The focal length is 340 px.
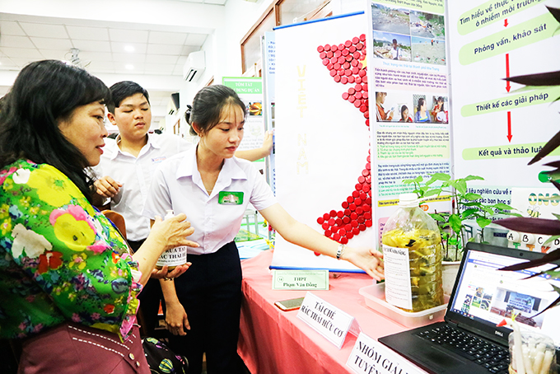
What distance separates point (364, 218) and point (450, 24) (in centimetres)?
91

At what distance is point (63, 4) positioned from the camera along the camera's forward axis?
14.7ft

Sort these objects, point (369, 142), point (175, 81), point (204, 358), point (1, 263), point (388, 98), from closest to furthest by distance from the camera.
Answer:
1. point (1, 263)
2. point (388, 98)
3. point (369, 142)
4. point (204, 358)
5. point (175, 81)

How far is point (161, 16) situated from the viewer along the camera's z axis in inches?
191

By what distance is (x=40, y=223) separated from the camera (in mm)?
689

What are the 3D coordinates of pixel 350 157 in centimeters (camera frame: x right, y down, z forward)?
(32, -13, 153)

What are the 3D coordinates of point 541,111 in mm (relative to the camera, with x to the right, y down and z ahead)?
(882, -254, 1146)

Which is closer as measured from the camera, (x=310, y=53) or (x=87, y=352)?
(x=87, y=352)

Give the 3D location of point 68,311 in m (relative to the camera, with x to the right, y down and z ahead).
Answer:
(-0.46, 0.27, 0.75)

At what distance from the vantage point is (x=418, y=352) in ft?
2.47

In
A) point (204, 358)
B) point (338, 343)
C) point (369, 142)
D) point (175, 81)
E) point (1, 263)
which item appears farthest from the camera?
point (175, 81)

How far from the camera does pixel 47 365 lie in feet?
2.43

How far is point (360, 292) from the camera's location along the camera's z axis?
1134 millimetres

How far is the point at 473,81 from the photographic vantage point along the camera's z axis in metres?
1.37

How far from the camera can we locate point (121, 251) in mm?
852

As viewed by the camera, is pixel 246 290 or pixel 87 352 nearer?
pixel 87 352

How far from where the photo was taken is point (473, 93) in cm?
138

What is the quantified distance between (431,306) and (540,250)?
0.40 metres

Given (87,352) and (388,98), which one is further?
(388,98)

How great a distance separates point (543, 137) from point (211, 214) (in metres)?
1.23

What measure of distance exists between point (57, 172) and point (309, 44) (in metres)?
1.24

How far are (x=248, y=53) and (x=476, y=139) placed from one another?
3.96m

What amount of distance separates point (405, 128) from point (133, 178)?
1417 mm
